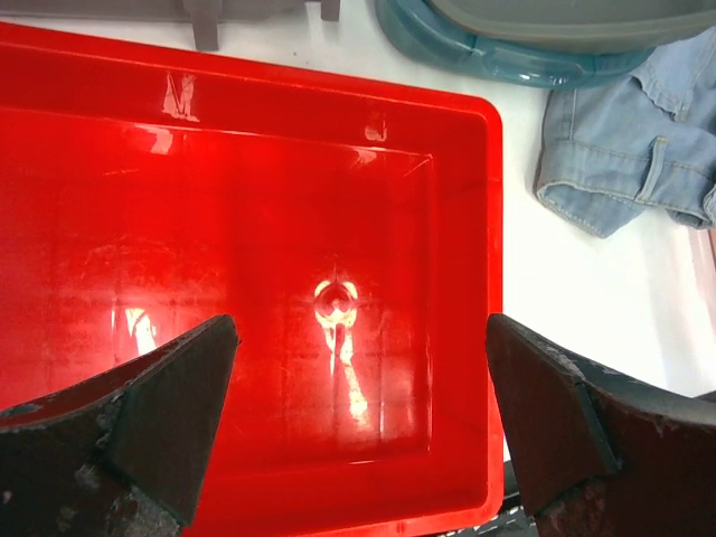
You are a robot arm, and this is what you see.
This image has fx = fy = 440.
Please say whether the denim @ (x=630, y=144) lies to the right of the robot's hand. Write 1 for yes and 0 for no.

1

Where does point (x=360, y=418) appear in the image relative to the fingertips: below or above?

below

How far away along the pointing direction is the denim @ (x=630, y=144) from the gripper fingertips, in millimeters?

254 millimeters

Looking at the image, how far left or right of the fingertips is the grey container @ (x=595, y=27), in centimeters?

right by 15.0 centimeters

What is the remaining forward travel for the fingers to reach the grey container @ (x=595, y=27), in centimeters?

21.0 centimeters

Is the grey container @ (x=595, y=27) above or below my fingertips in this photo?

above

